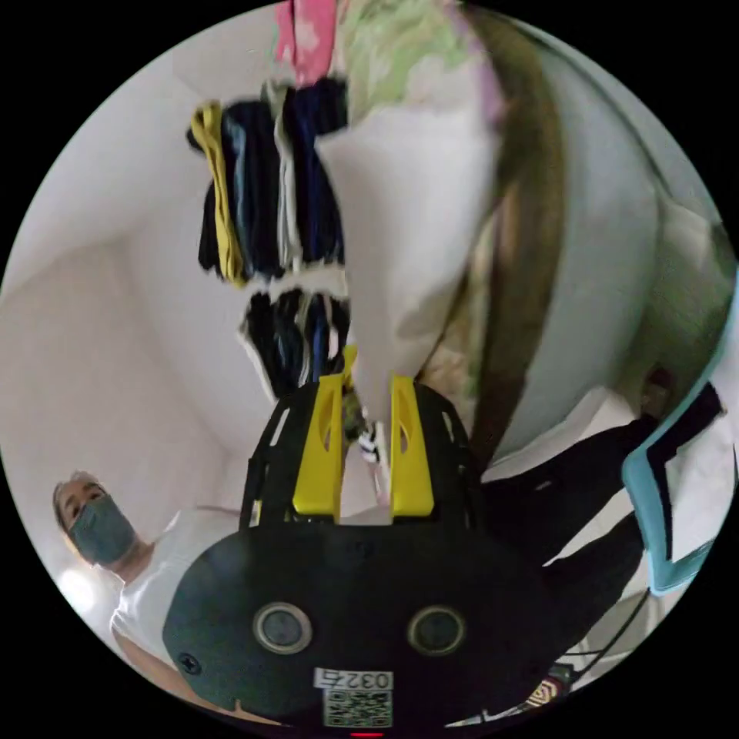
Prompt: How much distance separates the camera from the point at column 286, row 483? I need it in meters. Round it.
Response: Approximately 0.06 meters.

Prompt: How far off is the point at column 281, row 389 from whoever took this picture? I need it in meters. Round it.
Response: Approximately 0.61 meters.

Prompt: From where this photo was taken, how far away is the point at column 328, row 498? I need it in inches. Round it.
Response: Approximately 2 inches.

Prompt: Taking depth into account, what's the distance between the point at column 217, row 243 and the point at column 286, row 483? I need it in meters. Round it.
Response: Approximately 0.40 meters.

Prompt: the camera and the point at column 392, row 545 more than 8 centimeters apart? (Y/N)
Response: N.

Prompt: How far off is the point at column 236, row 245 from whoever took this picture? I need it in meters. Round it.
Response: Approximately 0.28 meters.

